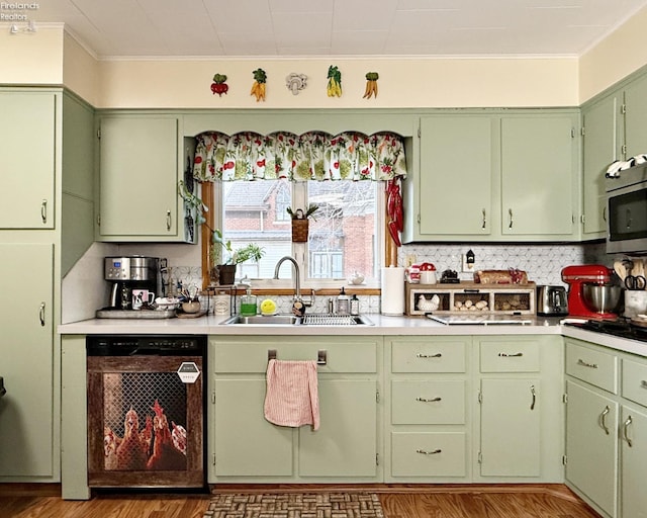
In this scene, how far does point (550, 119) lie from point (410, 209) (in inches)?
38.8

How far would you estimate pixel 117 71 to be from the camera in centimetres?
321

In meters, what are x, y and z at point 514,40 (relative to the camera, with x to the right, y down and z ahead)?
(1.09, -1.24, 3.02)

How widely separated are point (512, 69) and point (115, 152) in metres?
2.44

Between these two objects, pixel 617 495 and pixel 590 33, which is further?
pixel 590 33

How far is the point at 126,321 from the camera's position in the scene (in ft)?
9.80

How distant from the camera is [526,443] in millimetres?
2795

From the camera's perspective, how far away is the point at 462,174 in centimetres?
319

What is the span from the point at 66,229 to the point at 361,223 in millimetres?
1815

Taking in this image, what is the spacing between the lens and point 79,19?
274 cm

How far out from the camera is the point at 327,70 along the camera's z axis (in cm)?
322

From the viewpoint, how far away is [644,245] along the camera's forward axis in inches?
97.1

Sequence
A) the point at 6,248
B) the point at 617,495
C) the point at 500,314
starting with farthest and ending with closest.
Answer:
the point at 500,314, the point at 6,248, the point at 617,495

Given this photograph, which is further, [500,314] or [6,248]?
[500,314]

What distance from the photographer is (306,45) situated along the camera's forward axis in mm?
3066

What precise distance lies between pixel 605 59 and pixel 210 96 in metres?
2.25

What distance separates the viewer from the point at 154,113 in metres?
3.19

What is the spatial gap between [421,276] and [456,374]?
792mm

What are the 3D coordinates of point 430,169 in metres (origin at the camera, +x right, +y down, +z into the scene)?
(0.65, -0.54, 3.21)

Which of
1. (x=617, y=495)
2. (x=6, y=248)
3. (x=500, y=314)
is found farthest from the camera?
(x=500, y=314)

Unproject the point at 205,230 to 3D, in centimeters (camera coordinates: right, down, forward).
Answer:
(-79, -19, 353)

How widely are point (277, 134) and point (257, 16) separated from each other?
85 cm
